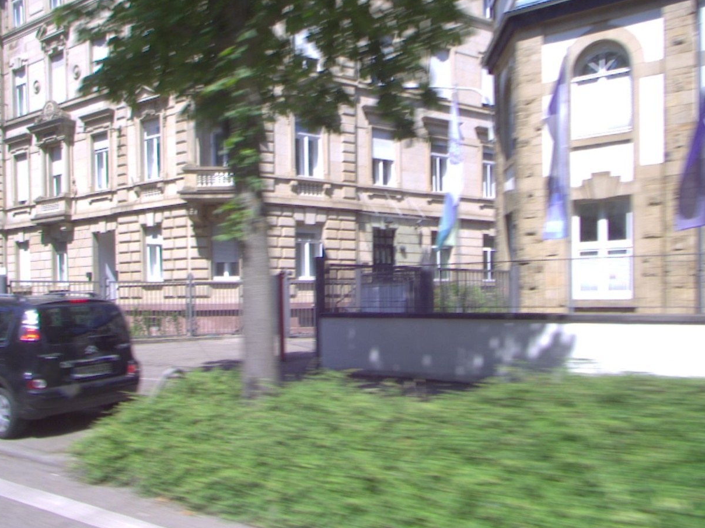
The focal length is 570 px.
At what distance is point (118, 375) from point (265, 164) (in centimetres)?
358

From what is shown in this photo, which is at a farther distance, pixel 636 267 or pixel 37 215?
pixel 37 215

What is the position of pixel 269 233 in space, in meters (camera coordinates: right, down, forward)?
(-0.81, -0.29, 5.68)

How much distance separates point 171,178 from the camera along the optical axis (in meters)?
21.1

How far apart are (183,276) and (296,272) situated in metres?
4.06

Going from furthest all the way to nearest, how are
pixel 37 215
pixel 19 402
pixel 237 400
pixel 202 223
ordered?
pixel 37 215 → pixel 202 223 → pixel 19 402 → pixel 237 400

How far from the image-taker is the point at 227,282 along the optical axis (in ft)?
63.6

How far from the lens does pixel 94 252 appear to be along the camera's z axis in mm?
23746

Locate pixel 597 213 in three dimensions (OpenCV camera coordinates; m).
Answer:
(5.97, -1.18, 13.99)

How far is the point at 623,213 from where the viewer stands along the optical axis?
13.7 meters

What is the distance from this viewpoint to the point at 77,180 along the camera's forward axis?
80.4 feet

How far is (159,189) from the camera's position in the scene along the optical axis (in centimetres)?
2146

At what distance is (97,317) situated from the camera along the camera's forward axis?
761cm

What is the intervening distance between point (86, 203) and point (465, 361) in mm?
20439

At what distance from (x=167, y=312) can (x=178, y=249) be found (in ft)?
9.23

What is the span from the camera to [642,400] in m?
3.89

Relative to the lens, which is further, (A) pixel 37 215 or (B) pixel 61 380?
(A) pixel 37 215

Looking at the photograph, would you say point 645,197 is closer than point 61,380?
No

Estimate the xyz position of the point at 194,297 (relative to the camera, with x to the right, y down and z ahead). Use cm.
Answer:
(-559, 116, 2032)

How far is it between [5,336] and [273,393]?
3498 mm

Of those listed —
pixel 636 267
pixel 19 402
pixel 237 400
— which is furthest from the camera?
pixel 636 267

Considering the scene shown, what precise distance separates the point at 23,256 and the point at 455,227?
2310 centimetres

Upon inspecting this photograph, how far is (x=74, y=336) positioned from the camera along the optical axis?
22.6 feet
